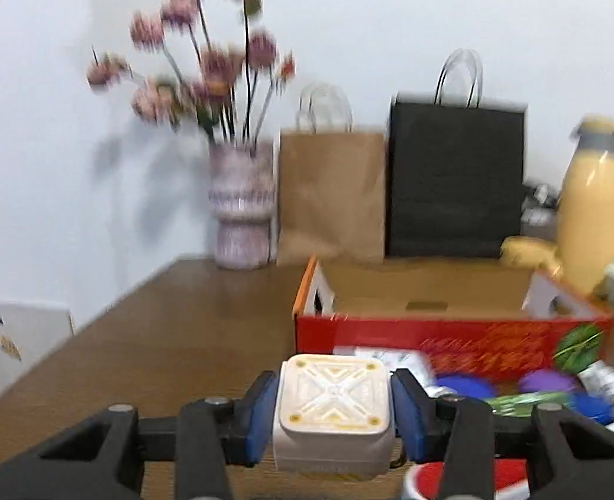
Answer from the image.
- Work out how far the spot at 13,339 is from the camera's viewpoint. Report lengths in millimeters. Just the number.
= 1045
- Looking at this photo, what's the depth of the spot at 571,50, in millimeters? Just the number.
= 778
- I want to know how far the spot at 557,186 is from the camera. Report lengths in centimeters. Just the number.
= 84.6
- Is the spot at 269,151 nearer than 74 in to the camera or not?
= Yes
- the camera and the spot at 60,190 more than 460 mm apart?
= Yes
